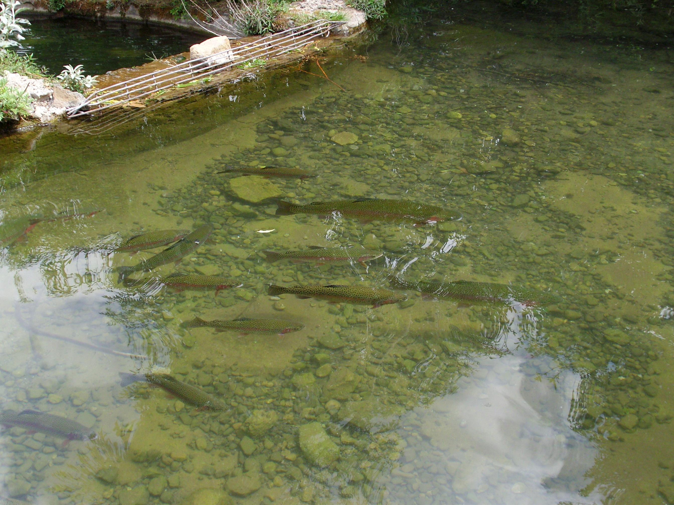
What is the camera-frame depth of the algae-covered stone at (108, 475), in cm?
295.1
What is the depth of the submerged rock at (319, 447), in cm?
308.4
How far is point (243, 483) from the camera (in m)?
2.90
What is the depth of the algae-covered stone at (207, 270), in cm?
438.3
